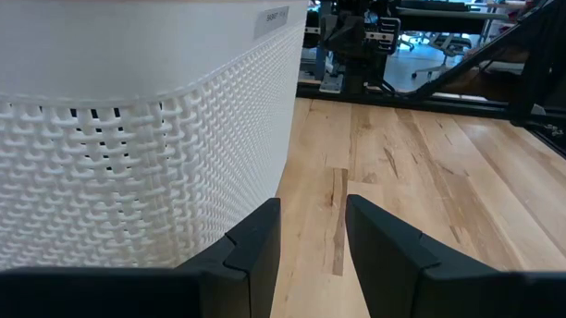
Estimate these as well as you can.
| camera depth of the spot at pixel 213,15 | 4 inches |
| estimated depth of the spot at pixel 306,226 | 12 inches |
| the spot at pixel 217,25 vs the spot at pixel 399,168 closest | the spot at pixel 217,25 |
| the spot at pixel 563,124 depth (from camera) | 23 inches |
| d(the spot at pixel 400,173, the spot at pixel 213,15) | 14 inches |
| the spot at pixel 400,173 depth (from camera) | 16 inches |
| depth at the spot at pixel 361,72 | 26 inches |
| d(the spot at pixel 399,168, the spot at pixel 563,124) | 18 inches |
